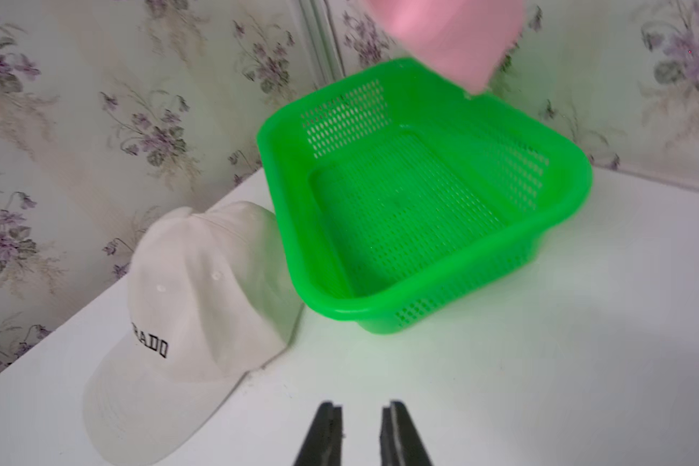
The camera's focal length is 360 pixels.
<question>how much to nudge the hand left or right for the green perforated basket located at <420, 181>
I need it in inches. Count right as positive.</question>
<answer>+3.3</answer>
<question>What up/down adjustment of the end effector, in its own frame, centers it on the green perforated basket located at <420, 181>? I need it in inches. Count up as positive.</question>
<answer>-3.4</answer>
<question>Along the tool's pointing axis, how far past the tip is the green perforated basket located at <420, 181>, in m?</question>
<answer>0.377</answer>
